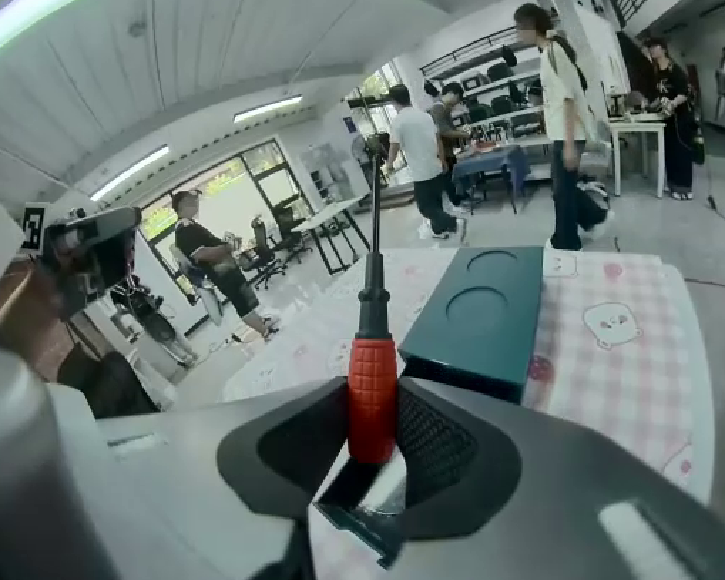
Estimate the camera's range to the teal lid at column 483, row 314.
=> Estimated at 0.24 meters.
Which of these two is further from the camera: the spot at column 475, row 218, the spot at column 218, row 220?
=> The spot at column 218, row 220 sits farther back.
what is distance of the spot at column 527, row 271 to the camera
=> It's roughly 0.25 meters from the lens.
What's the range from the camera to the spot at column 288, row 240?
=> About 4.05 meters.
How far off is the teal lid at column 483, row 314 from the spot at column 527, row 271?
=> Straight line: 0.10 meters.
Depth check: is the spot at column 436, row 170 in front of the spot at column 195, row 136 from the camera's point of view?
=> Yes
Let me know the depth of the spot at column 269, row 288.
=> That's 3.66 meters.
